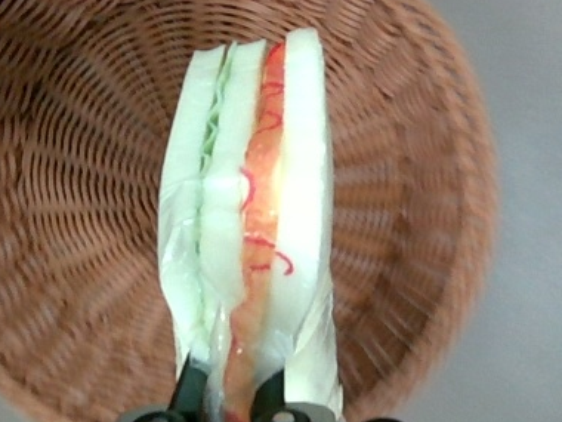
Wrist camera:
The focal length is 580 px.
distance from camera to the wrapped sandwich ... 14.9 centimetres
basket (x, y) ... 34,185
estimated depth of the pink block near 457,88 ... no pink block in this image
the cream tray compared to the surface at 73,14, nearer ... no cream tray in this image
